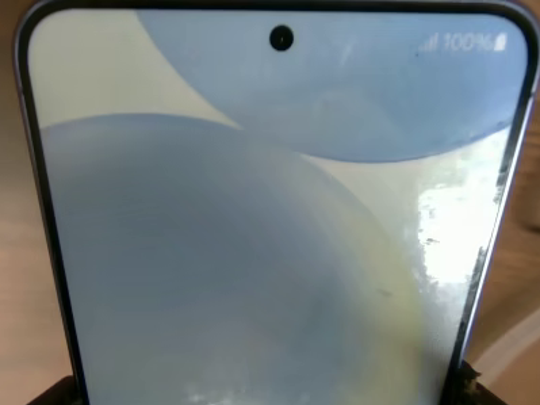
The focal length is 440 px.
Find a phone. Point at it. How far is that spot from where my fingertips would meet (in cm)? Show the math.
Where the fingertips would meet: at (241, 400), depth ≈ 9.5 cm
Phone: at (276, 140), depth ≈ 6.7 cm
Ahead = object depth - fingertip depth = 6.7 - 9.5 = -2.8 cm
Right of the fingertips ≈ 0.6 cm
Down from the fingertips ≈ -5.0 cm
Straight-line distance = √(ahead² + right² + down²) = √((-2.8)² + 0.6² + (-5.0)²) = 5.8 cm
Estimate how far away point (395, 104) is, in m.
0.066
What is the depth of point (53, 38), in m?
0.061
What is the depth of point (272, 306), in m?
0.079
